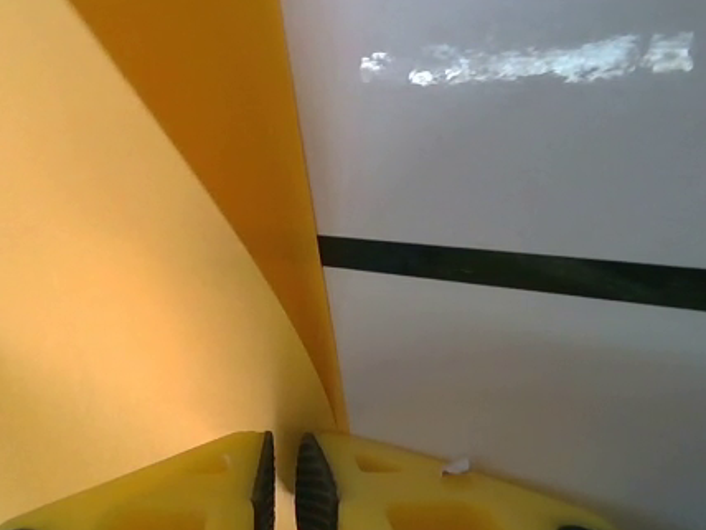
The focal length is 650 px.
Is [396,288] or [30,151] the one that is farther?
[30,151]

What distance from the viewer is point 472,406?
0.254 feet

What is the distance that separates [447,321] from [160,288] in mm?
44

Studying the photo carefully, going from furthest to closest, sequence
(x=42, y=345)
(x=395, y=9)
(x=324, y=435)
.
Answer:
(x=42, y=345)
(x=324, y=435)
(x=395, y=9)

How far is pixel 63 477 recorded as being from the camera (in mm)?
133

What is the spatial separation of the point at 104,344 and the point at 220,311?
0.100 ft

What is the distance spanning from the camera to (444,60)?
65mm

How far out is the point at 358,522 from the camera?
0.222ft

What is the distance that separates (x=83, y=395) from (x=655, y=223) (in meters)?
0.099

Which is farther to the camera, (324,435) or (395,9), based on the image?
(324,435)

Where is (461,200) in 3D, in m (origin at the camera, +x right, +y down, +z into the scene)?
(0.011, -0.007, 0.070)

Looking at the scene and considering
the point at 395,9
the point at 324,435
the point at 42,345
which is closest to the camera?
the point at 395,9

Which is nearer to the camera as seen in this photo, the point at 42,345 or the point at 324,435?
the point at 324,435

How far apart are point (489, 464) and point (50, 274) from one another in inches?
3.06

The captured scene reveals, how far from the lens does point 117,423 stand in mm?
114

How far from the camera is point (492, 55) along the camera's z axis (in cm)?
6.3

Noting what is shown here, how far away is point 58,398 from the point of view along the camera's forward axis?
4.83 inches

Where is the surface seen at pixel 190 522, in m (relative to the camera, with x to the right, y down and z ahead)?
(-0.017, 0.027, 0.070)

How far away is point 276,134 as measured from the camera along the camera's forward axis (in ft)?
0.251

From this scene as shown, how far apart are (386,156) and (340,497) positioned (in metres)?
0.037

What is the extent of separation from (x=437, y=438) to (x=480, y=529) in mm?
11

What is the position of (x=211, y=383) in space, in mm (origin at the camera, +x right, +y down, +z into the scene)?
(-21, 18, 97)

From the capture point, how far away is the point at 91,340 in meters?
0.110
